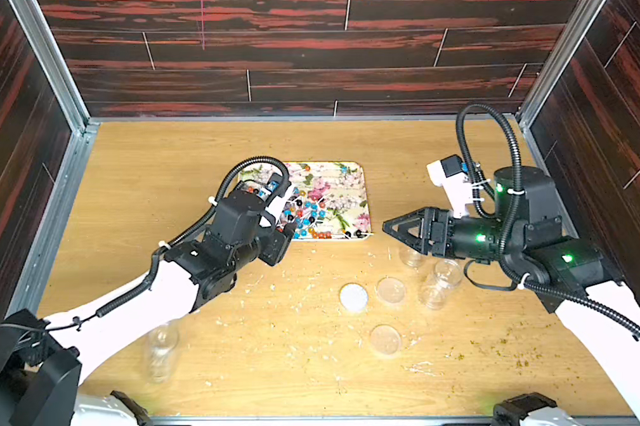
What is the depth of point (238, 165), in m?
0.625
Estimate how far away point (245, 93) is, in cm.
118.1
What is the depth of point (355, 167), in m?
1.111
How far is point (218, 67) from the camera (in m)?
1.116
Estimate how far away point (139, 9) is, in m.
0.993
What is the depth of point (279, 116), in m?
1.234
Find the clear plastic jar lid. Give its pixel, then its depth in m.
(391, 291), 0.926 m
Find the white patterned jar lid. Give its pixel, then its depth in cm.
(354, 298), 90.7 cm
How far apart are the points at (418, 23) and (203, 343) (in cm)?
79.4
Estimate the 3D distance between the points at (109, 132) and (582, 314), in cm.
107.7
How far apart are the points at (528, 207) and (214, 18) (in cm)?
72.6
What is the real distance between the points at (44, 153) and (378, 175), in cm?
78.9
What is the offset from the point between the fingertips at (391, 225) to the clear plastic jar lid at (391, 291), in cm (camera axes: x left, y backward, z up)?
-4.8, -20.3, -15.7
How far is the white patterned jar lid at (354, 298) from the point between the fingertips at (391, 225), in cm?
25.0
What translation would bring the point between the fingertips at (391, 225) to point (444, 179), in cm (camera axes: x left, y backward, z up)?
-6.3, 5.8, 7.4
